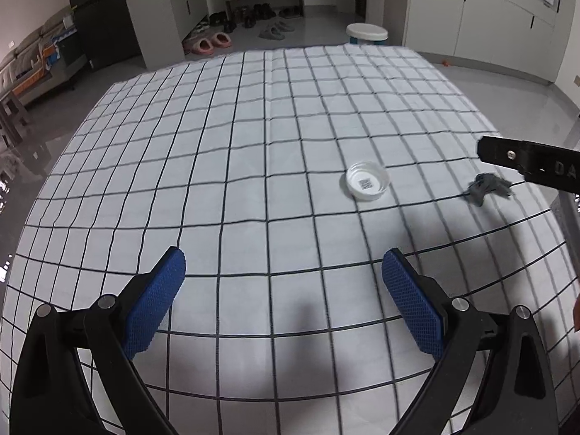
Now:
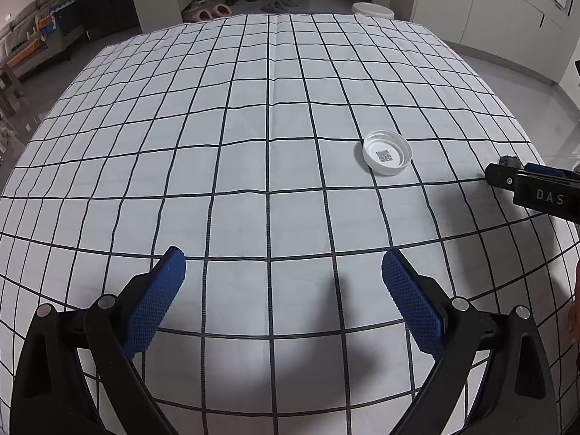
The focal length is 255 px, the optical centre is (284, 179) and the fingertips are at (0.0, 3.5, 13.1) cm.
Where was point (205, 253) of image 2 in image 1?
[217, 273]
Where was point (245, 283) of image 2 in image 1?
[248, 294]
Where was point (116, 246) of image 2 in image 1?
[141, 268]
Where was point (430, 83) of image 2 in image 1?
[413, 109]
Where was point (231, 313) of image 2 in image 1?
[238, 319]
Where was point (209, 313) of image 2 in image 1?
[221, 319]
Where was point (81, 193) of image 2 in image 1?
[106, 224]
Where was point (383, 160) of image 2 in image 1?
[365, 188]
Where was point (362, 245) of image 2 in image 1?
[346, 260]
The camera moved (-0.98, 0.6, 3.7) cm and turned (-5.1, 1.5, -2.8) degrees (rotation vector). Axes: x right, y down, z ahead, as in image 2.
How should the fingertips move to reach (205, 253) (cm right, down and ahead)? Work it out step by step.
Same point in image 1: (217, 273)
Lens distortion: small
Corrected for the turn = (217, 273) rotated by (5.1, -1.5, 2.8) degrees = (208, 245)
Parallax in y = 245 - 253 = -8 px, too small to triangulate
Depth by eye ≈ 14.6 cm
Right of the camera ≈ -4.8 cm
Down from the camera ≈ 4.6 cm
Offset = (right, down, depth) - fingertips = (-4.8, 4.6, 14.6) - (0.0, 3.5, 13.1) = (-4.8, 1.1, 1.5) cm
Between the fingers? maybe
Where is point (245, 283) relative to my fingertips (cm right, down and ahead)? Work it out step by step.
Same point in image 1: (248, 294)
Lens distortion: too large to triangulate
Depth by eye ≈ 13.5 cm
Right of the camera ≈ -2.2 cm
Down from the camera ≈ 5.9 cm
Offset = (right, down, depth) - fingertips = (-2.2, 5.9, 13.5) - (0.0, 3.5, 13.1) = (-2.2, 2.4, 0.4) cm
Between the fingers? no
